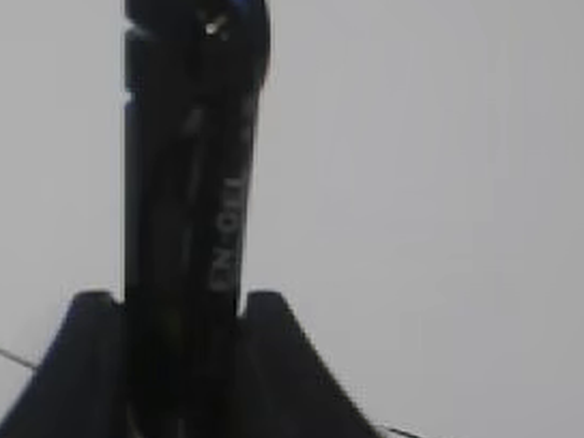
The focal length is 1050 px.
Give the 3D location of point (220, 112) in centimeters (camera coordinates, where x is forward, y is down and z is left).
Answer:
(9.3, -0.9, 0.6)

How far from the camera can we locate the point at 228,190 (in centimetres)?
9.7

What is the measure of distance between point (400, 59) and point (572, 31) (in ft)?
0.318

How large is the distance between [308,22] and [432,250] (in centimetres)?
16.9

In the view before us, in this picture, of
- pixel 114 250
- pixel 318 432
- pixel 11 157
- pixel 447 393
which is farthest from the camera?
pixel 11 157

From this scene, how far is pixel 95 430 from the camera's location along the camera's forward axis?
8.8 cm

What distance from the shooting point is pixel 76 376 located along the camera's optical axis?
0.096 metres

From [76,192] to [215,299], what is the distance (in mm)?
392

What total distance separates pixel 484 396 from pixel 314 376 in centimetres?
33.6

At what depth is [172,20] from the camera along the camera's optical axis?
9.0 cm

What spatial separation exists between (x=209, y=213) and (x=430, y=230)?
388mm

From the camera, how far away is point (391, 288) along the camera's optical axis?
45.6cm

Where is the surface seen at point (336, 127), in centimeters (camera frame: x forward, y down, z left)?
(52.2, -4.5, -2.2)

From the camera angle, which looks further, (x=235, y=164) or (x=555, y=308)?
(x=555, y=308)

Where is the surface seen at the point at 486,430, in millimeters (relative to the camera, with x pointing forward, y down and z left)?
(414, 77, -71)

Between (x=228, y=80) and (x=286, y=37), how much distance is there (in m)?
0.484

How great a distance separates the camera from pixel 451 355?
435 millimetres

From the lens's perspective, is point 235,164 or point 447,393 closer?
point 235,164

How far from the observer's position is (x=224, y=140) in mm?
94

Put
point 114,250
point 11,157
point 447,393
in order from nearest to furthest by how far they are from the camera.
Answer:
point 447,393
point 114,250
point 11,157

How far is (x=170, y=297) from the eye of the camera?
10.1 cm

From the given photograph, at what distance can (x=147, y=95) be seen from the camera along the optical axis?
0.093m
